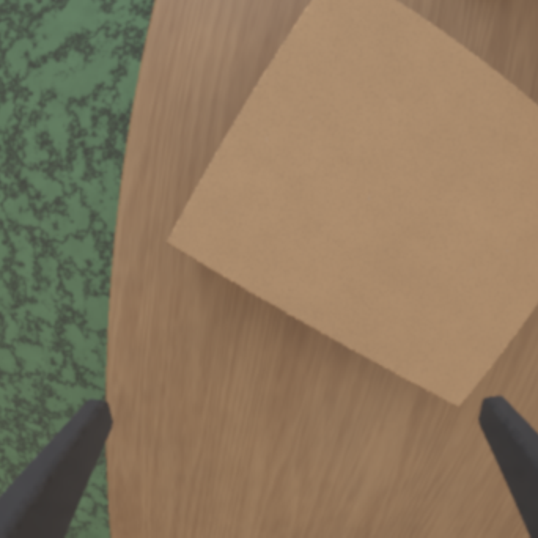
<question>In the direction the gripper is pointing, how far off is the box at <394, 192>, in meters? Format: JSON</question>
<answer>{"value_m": 0.173}</answer>
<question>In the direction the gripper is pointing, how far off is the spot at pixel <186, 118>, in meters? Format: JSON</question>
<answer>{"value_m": 0.219}</answer>
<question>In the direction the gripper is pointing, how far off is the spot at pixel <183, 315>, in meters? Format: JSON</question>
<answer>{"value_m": 0.215}</answer>
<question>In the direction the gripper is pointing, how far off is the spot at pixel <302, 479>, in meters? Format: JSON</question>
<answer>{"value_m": 0.209}</answer>
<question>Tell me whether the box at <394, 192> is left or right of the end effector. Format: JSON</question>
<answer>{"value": "right"}</answer>
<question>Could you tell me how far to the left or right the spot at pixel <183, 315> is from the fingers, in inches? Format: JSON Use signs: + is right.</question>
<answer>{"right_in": -3.2}</answer>
